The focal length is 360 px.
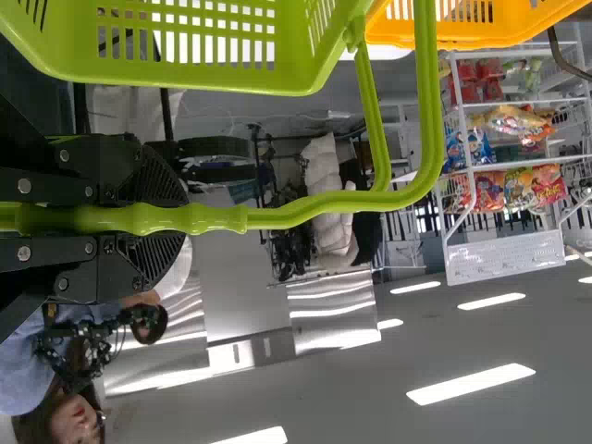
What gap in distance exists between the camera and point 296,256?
11.123ft

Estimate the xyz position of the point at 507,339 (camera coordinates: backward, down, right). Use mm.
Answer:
(-4460, 1507, 2627)

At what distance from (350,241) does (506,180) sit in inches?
74.99

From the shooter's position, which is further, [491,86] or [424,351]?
[424,351]

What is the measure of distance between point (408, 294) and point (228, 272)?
4323 mm

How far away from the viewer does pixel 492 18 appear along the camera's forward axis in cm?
49.9

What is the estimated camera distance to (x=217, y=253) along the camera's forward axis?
16.244 feet

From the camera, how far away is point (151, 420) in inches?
138.03

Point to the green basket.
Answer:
[185,84]

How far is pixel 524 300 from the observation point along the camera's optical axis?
589.0 cm

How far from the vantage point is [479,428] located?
2.68 metres

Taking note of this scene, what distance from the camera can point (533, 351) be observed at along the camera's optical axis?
4.04 metres

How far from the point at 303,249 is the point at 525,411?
88.26 inches

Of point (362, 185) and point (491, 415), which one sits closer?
point (491, 415)

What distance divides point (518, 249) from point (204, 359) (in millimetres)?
3080

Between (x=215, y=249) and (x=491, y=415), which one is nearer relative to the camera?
(x=491, y=415)

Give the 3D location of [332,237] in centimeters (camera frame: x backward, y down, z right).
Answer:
(-355.9, 18.4, 36.4)

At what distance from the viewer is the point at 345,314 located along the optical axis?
4.05m

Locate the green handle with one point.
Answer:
(296, 212)
